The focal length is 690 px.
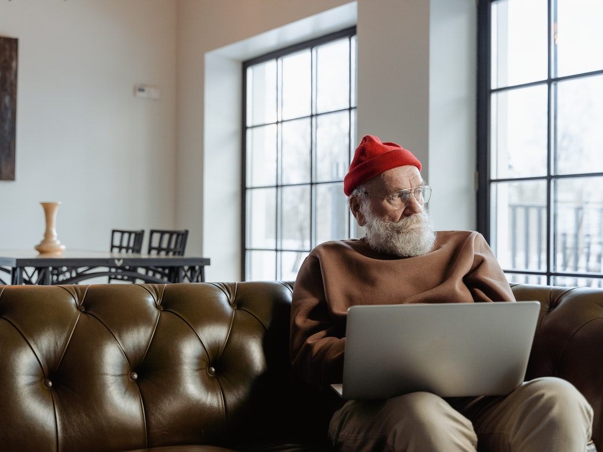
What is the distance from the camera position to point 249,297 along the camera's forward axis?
198 cm

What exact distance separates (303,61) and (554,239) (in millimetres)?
2647

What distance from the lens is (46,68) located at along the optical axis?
576cm

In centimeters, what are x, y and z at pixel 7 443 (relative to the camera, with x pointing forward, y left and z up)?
(152, 65, -48)

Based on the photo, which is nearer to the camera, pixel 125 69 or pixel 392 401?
pixel 392 401

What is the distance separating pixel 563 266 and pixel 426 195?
1.73 metres

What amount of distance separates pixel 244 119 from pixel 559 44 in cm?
316

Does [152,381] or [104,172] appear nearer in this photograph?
[152,381]

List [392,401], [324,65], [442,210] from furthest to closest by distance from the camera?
[324,65] > [442,210] > [392,401]

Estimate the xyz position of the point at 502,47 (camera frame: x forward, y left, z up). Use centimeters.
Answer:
(387, -112, 100)

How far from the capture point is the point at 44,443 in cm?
156

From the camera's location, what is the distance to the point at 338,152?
5022mm

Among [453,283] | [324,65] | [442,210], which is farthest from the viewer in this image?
[324,65]

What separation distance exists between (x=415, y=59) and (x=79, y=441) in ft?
9.79

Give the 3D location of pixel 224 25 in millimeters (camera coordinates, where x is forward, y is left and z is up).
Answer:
(5713, 641, 1662)

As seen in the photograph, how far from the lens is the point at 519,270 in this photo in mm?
3743

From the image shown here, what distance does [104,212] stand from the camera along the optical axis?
6.02 meters

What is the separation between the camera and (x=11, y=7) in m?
5.62

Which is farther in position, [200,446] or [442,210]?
[442,210]

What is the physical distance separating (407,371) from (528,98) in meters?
2.61

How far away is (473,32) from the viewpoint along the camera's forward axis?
4.00 m

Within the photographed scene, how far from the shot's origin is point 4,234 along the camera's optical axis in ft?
18.3

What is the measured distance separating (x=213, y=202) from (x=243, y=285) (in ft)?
13.2
